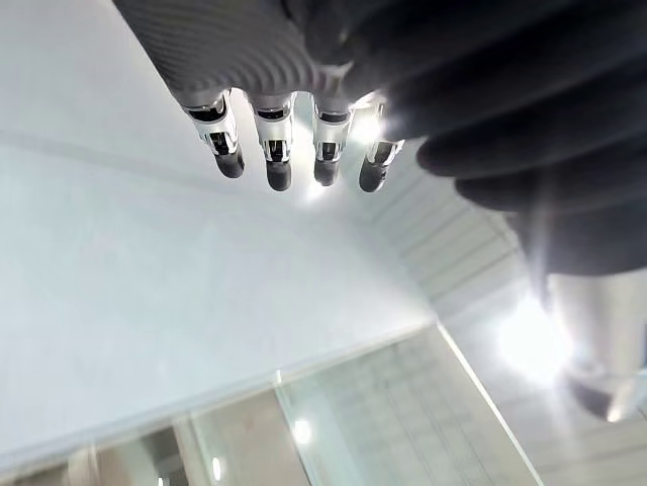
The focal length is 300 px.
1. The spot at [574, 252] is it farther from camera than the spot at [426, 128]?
Yes.
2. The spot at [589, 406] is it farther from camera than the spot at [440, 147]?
Yes.
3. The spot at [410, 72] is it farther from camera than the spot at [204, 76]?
No.
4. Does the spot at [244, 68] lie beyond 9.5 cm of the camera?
No.
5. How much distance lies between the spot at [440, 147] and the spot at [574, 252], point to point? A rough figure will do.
Roughly 7 cm.
